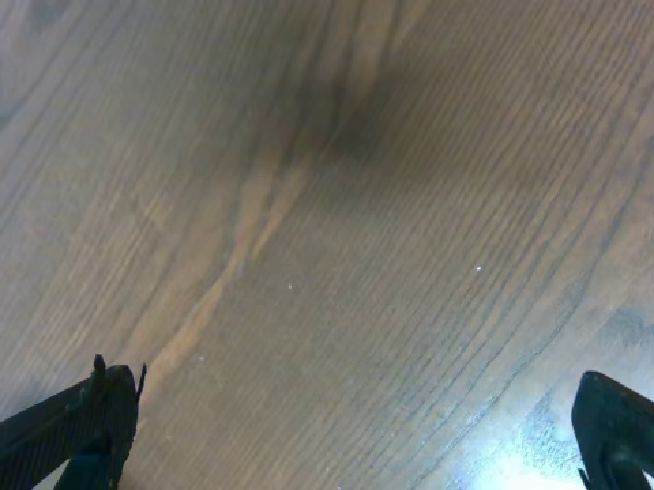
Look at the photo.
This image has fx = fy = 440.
Prompt: When you look at this picture and think about how far things are from the camera, which would you say is nearer, the point at 611,370 or the point at 398,468?
Response: the point at 611,370

Prompt: Can you tell if the point at 56,202 is closer to the camera than the point at 515,376? Reply YES or NO.
Response: NO

Prompt: Along the viewing direction, how far away is the point at 184,413?
Response: approx. 30.3 centimetres

Prompt: Compared to the point at 488,93, how much farther from the lens is the point at 284,328?
Response: approx. 4.1 centimetres

Prompt: How far from the point at 515,376 is the point at 611,370?
Response: approx. 4.6 centimetres

Prompt: Report the point-to-point distance between the point at 398,468 and the point at 284,328.
Response: approx. 10.6 centimetres

Prompt: Tell me the distance between the point at 56,202 and the point at 488,93.
Response: approx. 32.0 centimetres

